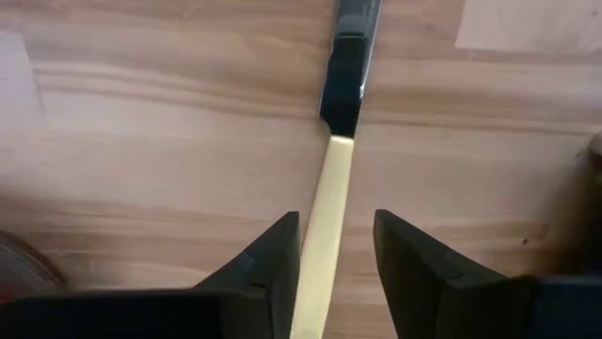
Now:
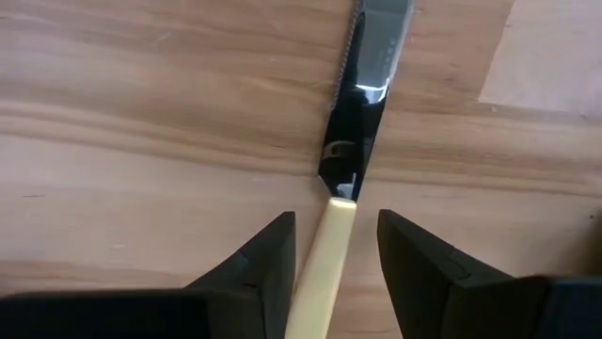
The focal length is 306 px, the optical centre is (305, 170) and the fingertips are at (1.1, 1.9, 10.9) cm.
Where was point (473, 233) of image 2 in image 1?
[465, 172]
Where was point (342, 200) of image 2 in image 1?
[341, 138]
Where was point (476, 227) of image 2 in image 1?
[466, 166]
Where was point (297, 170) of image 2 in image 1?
[302, 114]
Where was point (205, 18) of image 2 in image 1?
out of view
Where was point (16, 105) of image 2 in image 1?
[90, 69]
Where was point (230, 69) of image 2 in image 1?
[246, 29]
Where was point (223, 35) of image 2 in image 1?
[239, 1]
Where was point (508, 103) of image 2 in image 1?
[482, 47]
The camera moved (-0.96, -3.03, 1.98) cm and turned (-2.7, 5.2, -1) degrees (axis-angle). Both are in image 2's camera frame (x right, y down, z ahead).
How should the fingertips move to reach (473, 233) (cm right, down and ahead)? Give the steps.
Match in image 1: (465, 172)
Lens distortion: small
Without the rotation = (465, 172) rotated by (2.7, -5.2, 1) degrees = (431, 160)
Disparity in y = 160 - 233 = -73 px
Pixels from centre = 160 - 170 = -10 px
Depth = (focal length * move down - pixels from centre * move ahead) / disparity = (306 * (-3.03) - (-10) * 1.98) / (-73) = (-927.18 - (-19.8)) / (-73) = -907.38 / (-73) = 12.4 cm
Right of the camera = (x - centre x) * depth / focal length = (473 - 305) * 12.4 / 306 = 6.8 cm
Down from the camera = (y - centre y) * depth / focal length = (233 - 170) * 12.4 / 306 = 2.6 cm
Offset = (right, down, depth) - fingertips = (6.8, 2.6, 12.4) - (1.1, 1.9, 10.9) = (5.7, 0.7, 1.5) cm
Would closing now pinch that exact spot? no
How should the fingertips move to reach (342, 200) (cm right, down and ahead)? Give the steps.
Match in image 1: (341, 138)
Lens distortion: small
Without the rotation = (341, 138) rotated by (2.7, -5.2, 1) degrees = (314, 124)
Disparity in y = 124 - 200 = -76 px
Pixels from centre = 124 - 170 = -46 px
Depth = (focal length * move down - pixels from centre * move ahead) / disparity = (306 * (-3.03) - (-46) * 1.98) / (-76) = (-927.18 - (-91.08)) / (-76) = -836.1 / (-76) = 11.0 cm
Right of the camera = (x - centre x) * depth / focal length = (342 - 305) * 11.0 / 306 = 1.3 cm
Down from the camera = (y - centre y) * depth / focal length = (200 - 170) * 11.0 / 306 = 1.1 cm
Offset = (right, down, depth) - fingertips = (1.3, 1.1, 11.0) - (1.1, 1.9, 10.9) = (0.2, -0.8, 0.1) cm
Would closing now pinch that exact spot? yes
